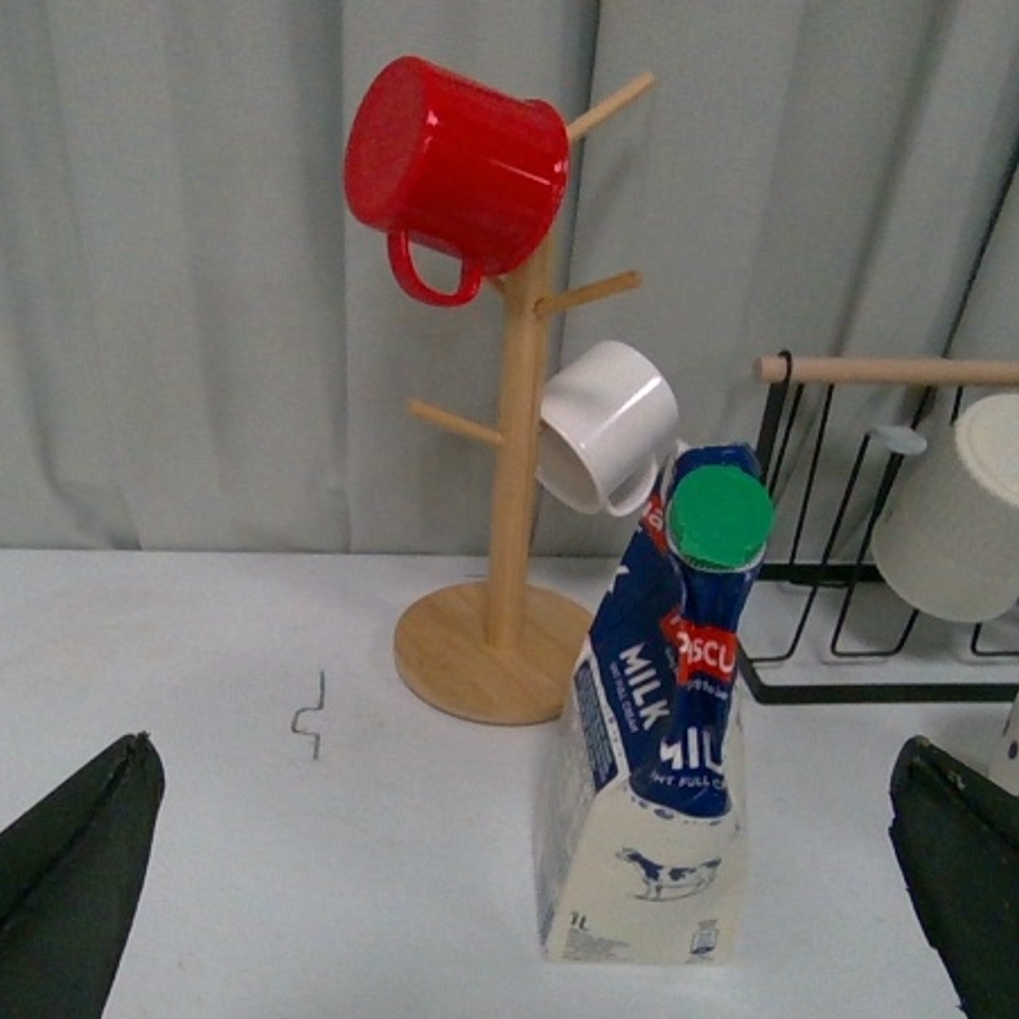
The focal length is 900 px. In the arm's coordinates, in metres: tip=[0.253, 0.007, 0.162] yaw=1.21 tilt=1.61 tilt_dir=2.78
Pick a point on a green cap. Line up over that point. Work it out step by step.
Green cap: pixel (720, 512)
Going straight down, the gripper lands: below the picture
Error right in the picture ≈ 0.080 m
Error up in the picture ≈ 0.164 m
Picture right, in the arm's axes = (cos(yaw), sin(yaw)) = (cos(1.21), sin(1.21)) = (0.353, 0.936)
Picture up, in the arm's axes = (-sin(yaw), cos(yaw)) = (-0.936, 0.353)
Move = error right × picture right + error up × picture up = 0.080 × (0.353, 0.936) + 0.164 × (-0.936, 0.353) = (-0.125, 0.133) m
Goal = tip + move = (0.253, 0.007) + (-0.125, 0.133) = (0.128, 0.140) m
Distance to move = √((-0.125)² + 0.133²) = 0.183 m
Already lined up (within 0.02 m)? 0.183 ≥ 0.02, so no
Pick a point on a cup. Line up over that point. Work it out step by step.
Cup: pixel (458, 163)
Going straight down, the gripper lands: below the picture
Error right in the picture ≈ 0.002 m
Error up in the picture ≈ 0.296 m
Picture right, in the arm's axes = (cos(yaw), sin(yaw)) = (cos(1.21), sin(1.21)) = (0.353, 0.936)
Picture up, in the arm's axes = (-sin(yaw), cos(yaw)) = (-0.936, 0.353)
Move = error right × picture right + error up × picture up = 0.002 × (0.353, 0.936) + 0.296 × (-0.936, 0.353) = (-0.276, 0.106) m
Goal = tip + move = (0.253, 0.007) + (-0.276, 0.106) = (-0.023, 0.113) m
Distance to move = √((-0.276)² + 0.106²) = 0.296 m
Already lined up (within 0.02 m)? 0.296 ≥ 0.02, so no
